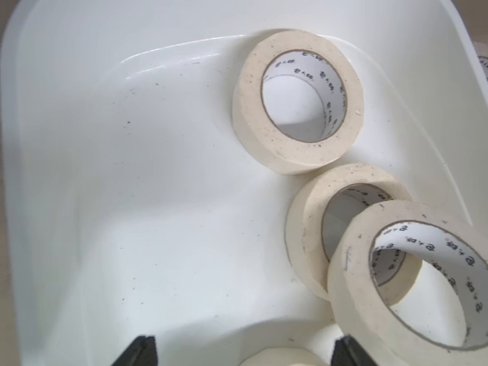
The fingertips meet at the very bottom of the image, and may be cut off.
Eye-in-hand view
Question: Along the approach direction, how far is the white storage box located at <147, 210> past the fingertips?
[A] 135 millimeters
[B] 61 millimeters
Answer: A

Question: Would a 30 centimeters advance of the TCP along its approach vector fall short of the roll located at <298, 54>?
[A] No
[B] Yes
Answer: A

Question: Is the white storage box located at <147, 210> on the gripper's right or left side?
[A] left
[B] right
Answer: A

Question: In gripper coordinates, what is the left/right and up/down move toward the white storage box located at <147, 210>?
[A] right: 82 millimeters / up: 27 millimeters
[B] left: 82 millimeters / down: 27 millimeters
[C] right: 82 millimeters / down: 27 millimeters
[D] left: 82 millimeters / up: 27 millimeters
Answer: B

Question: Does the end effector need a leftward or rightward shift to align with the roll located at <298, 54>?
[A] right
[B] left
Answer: A

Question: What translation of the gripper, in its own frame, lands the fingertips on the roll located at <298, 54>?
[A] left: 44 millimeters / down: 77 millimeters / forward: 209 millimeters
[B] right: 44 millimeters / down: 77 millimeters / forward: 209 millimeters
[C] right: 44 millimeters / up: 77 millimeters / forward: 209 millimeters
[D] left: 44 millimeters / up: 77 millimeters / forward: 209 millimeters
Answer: C

